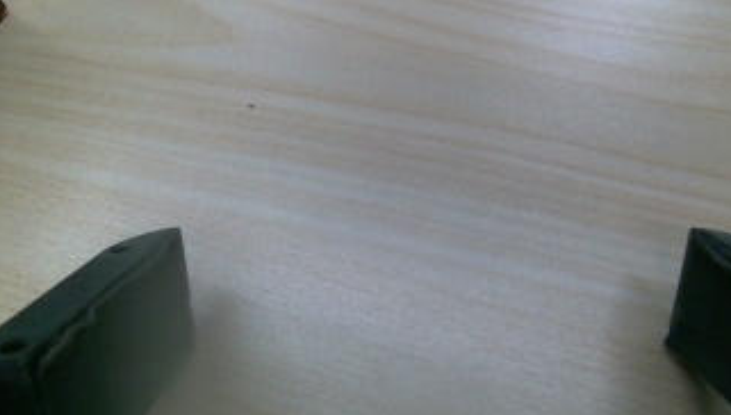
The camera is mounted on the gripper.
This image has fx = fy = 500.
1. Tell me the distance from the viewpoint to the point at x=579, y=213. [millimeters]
106mm.
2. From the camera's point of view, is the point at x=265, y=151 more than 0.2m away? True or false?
False.
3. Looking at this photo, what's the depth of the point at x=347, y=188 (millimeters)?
112mm.
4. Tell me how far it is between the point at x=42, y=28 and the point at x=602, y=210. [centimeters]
15.3cm.
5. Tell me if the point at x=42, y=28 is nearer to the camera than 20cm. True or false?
True.
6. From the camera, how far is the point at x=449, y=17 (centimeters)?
13.8cm.
